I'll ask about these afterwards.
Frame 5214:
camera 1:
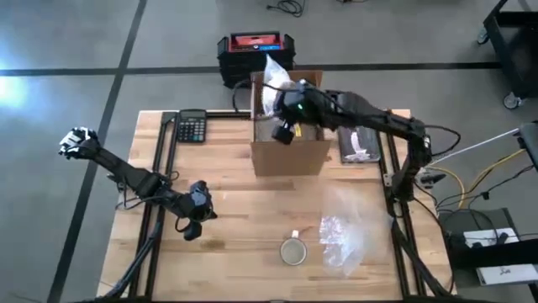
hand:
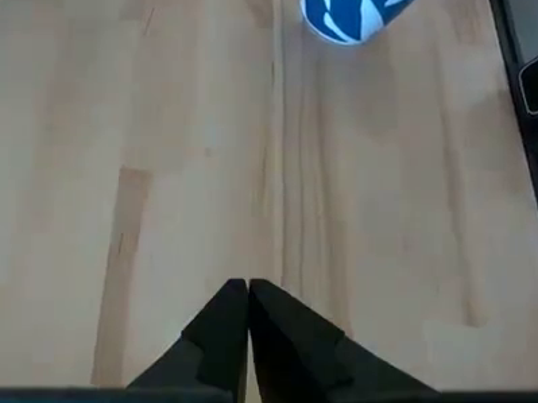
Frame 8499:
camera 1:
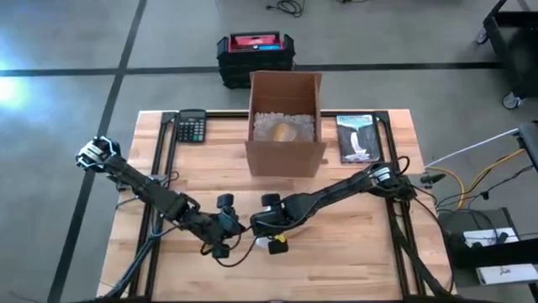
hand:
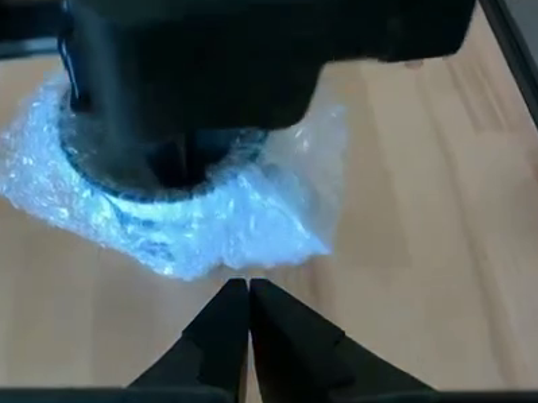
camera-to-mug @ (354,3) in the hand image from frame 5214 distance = 12.3 inches
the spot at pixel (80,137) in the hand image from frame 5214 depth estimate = 9.3 inches
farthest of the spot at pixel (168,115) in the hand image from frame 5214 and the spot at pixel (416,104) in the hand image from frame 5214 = the spot at pixel (416,104) in the hand image from frame 5214
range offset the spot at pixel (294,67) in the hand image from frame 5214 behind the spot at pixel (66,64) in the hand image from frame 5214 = 2.4 inches
